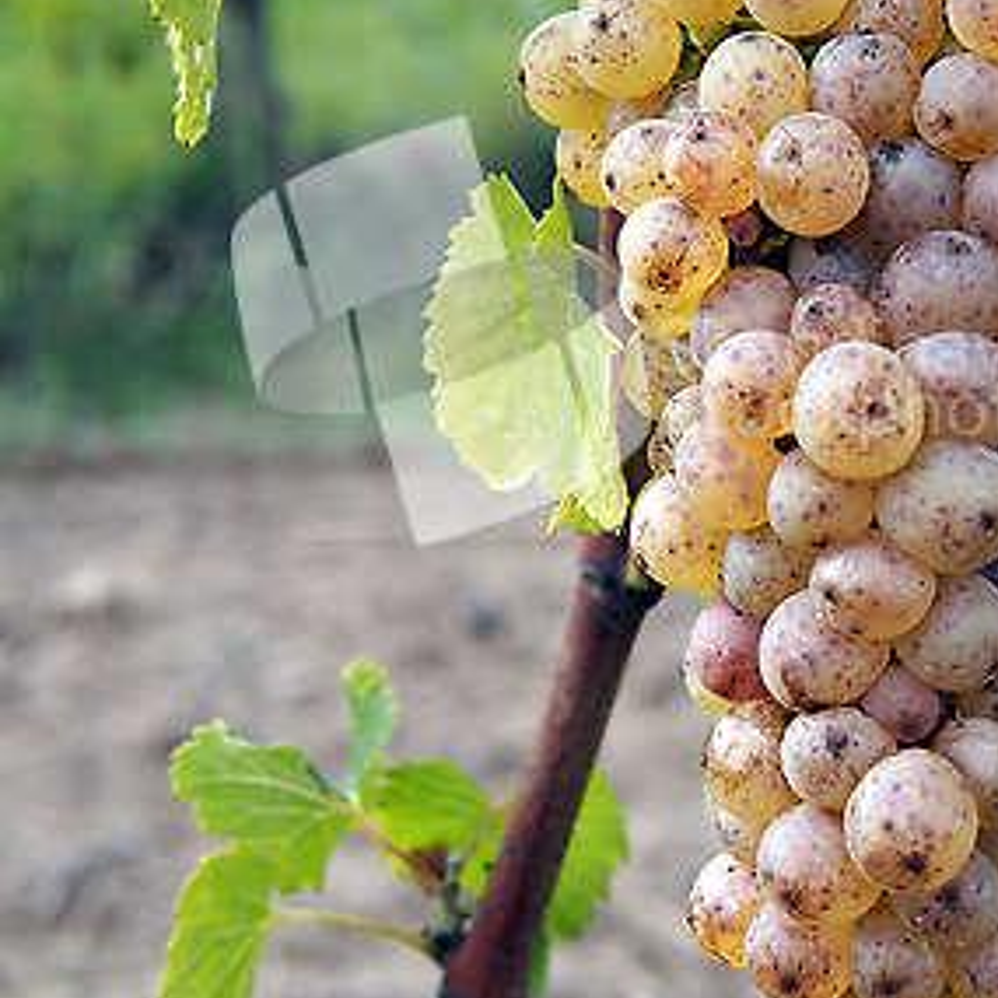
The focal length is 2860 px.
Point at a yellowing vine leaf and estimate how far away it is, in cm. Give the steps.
Position in the image: (523, 358)
Edge pixels: (481, 187), (572, 523)
Span in pixels = sqrt((572 - 481)**2 + (523 - 187)**2) = 348 px
Physical span ~ 4.5 cm
Depth = focal length * physical span / span in pixels = 2860 * 4.5 / 348 = 37.0 cm
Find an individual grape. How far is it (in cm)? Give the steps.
Position in the image: (912, 821)
Edge pixels: (894, 891), (926, 751)
Span in pixels = sqrt((926 - 894)**2 + (891 - 751)**2) = 144 px
Physical span ~ 1.6 cm
Depth = focal length * physical span / span in pixels = 2860 * 1.6 / 144 = 31.8 cm
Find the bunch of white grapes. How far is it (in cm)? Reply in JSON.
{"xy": [880, 400], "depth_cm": 32.9}
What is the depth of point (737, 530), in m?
0.349
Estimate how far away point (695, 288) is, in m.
0.348
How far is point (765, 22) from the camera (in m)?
0.347
